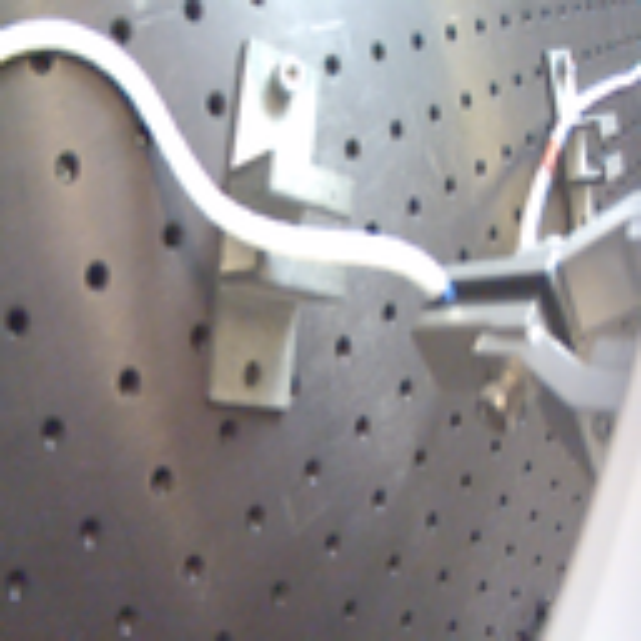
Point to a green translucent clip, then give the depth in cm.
This image doesn't seem to have a green translucent clip in it.
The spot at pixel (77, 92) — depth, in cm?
12.0cm
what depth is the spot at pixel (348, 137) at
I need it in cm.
17.3cm
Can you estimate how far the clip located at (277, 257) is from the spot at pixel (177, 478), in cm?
5.4cm
